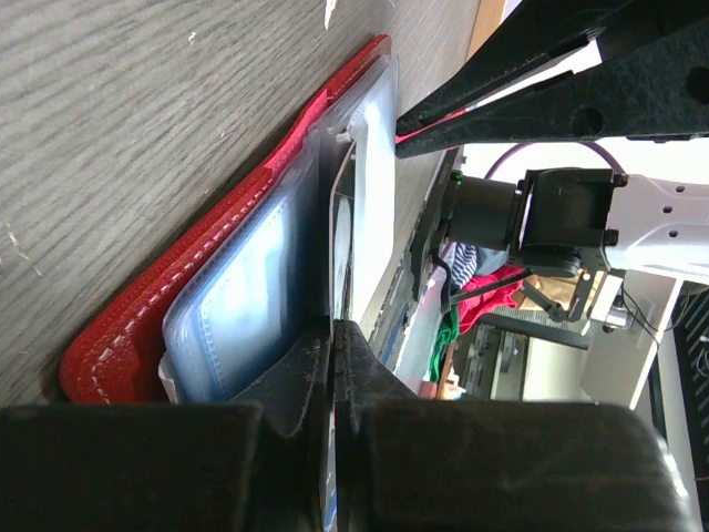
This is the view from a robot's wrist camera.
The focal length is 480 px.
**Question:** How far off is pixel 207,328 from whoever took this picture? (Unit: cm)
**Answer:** Maybe 8.3 cm.

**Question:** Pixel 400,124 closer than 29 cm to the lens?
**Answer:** yep

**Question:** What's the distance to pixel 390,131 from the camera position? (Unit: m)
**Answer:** Depth: 0.178 m.

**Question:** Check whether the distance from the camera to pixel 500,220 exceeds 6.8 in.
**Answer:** yep

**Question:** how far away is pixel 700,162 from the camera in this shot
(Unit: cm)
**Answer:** Estimated at 62.6 cm.

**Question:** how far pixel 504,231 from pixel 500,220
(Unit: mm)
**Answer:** The distance is about 10 mm.

